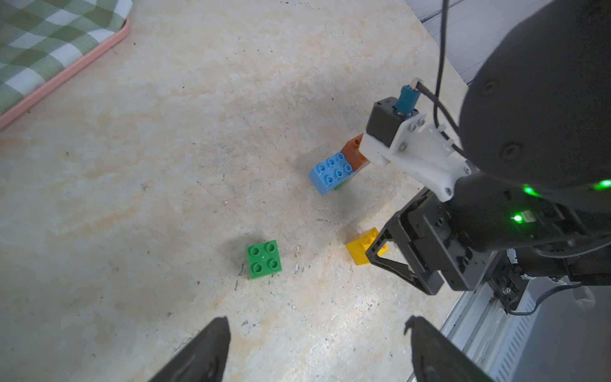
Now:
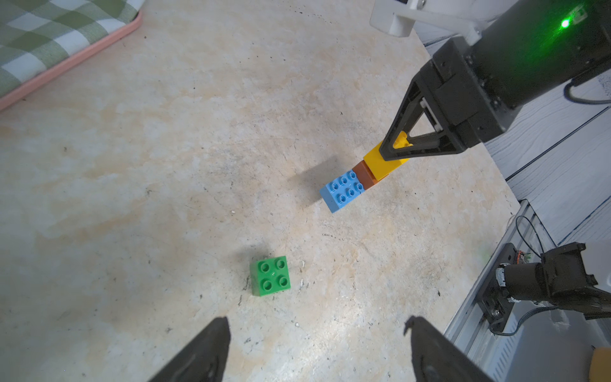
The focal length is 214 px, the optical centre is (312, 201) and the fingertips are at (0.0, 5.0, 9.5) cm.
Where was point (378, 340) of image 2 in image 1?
[379, 320]
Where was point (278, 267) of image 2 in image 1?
[268, 250]
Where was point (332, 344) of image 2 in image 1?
[330, 325]
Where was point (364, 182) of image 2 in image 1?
[353, 163]
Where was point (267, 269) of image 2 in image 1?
[256, 253]
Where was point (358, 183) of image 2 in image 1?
[346, 164]
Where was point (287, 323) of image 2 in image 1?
[284, 305]
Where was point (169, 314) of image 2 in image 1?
[169, 300]
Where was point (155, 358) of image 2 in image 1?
[157, 340]
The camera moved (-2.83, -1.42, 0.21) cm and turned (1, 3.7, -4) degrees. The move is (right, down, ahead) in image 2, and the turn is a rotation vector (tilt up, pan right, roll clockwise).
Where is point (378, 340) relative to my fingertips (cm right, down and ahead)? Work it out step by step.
Match in image 1: (379, 320)
Lens distortion: small
Corrected for the turn = (379, 320) rotated by (-1, -3.7, 4) degrees = (356, 327)
Disparity in x = 356 - 378 = -22 px
Pixels from centre = 356 - 312 = 44 px
Depth = (focal length * move right - pixels from centre * move ahead) / disparity = (214 * (-2.83) - 44 * 0.21) / (-22) = (-605.62 - 9.24) / (-22) = -614.86 / (-22) = 27.9 cm
Right of the camera ≈ 8.6 cm
Down from the camera ≈ 16.8 cm
From the fingertips = (right, down, depth) - fingertips = (8.6, 16.8, 27.9) - (0.0, 5.0, 9.5) = (8.6, 11.8, 18.4) cm
If I closed now, would that point be between the fingertips? no
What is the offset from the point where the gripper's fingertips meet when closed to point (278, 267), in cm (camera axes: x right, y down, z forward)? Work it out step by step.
Match in image 1: (268, 250)
Lens distortion: small
Corrected for the turn = (268, 250) rotated by (-1, -3.7, 4) degrees = (250, 251)
Disparity in x = 250 - 278 = -28 px
Pixels from centre = 250 - 312 = -62 px
Depth = (focal length * move right - pixels from centre * move ahead) / disparity = (214 * (-2.83) - (-62) * 0.21) / (-28) = (-605.62 - (-13.02)) / (-28) = -592.6 / (-28) = 21.2 cm
Right of the camera ≈ -3.4 cm
Down from the camera ≈ 6.1 cm
From the fingertips = (right, down, depth) - fingertips = (-3.4, 6.1, 21.2) - (0.0, 5.0, 9.5) = (-3.4, 1.1, 11.7) cm
If I closed now, would that point be between the fingertips? no
